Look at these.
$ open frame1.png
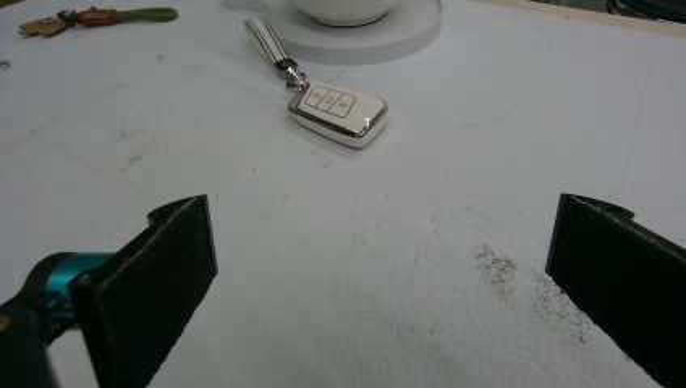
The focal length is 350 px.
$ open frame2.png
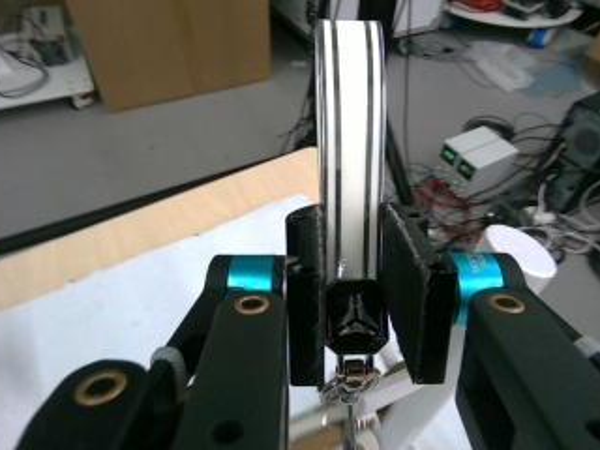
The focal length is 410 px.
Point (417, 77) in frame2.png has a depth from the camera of 2.019 m.
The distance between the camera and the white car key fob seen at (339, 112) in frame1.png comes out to 0.221 m.
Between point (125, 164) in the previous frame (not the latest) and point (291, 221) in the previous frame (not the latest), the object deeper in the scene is point (125, 164) in the previous frame (not the latest).
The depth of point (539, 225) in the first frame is 0.174 m.
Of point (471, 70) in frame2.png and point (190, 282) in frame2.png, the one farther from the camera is point (471, 70) in frame2.png.
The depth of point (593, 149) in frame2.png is 1.205 m.
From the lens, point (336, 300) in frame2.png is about 0.106 m away.
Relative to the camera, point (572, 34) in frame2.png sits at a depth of 2.386 m.
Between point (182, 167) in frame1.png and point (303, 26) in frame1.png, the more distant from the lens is point (303, 26) in frame1.png.
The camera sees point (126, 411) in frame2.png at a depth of 0.050 m.
